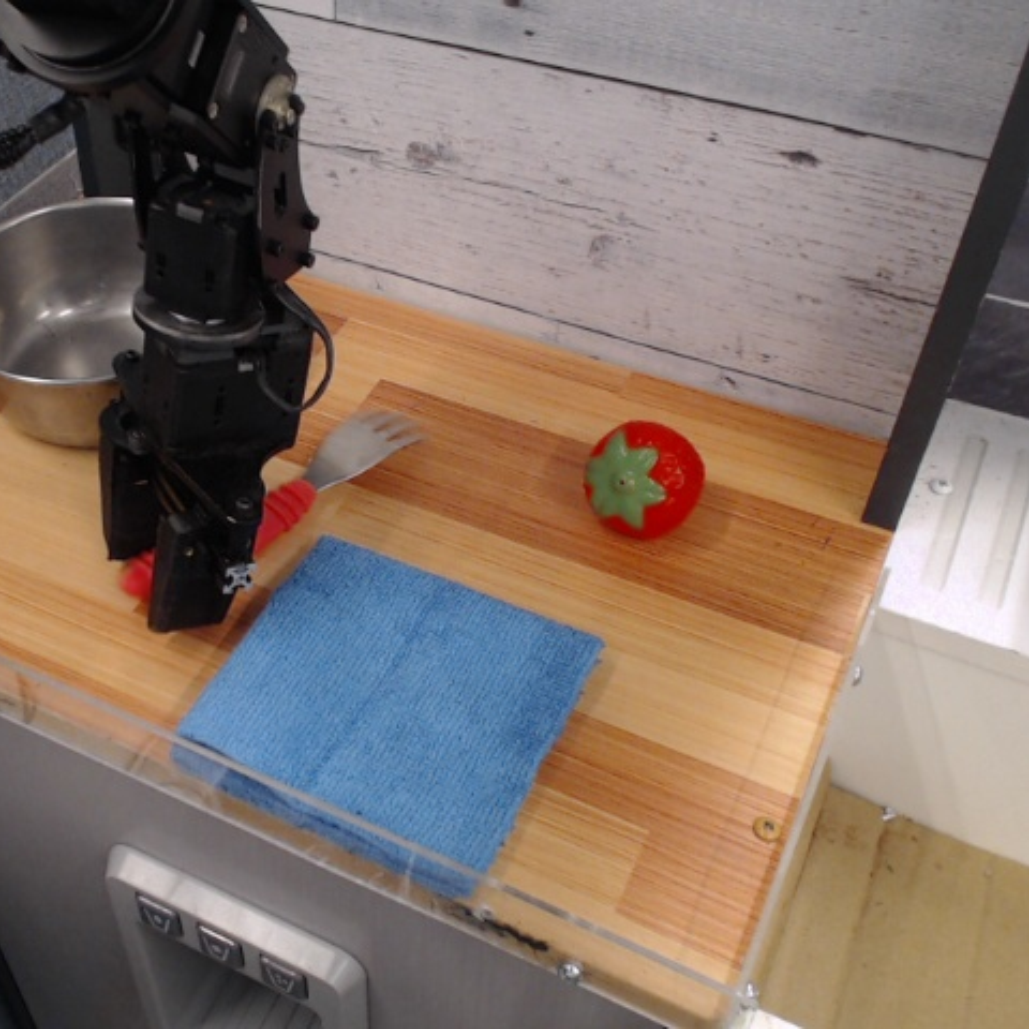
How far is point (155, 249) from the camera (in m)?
0.380
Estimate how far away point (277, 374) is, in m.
0.409
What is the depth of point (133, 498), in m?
0.457
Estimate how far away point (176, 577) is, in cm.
40.9
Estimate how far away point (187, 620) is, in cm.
43.4
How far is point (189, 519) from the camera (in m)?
0.406
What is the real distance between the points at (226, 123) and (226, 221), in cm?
4.3
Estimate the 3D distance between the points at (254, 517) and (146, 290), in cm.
7.5
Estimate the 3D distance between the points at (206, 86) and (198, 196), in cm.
5.5
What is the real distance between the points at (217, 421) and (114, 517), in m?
0.071
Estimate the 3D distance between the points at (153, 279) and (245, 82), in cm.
7.6
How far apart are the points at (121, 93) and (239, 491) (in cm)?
14.1
